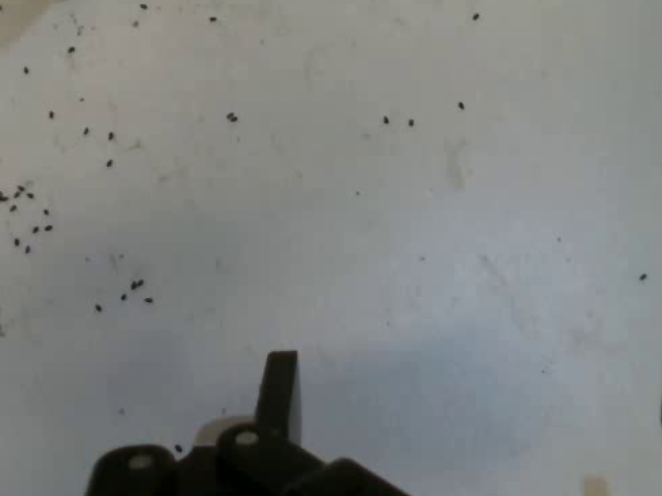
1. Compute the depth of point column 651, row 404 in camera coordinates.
Maybe 0.275 m.
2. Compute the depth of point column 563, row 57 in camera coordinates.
Maybe 0.317 m.
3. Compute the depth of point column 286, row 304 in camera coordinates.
Maybe 0.302 m.
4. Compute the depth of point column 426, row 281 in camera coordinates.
Maybe 0.298 m.
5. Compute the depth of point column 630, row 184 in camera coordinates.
Maybe 0.299 m.
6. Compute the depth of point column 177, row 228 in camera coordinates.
Maybe 0.317 m.
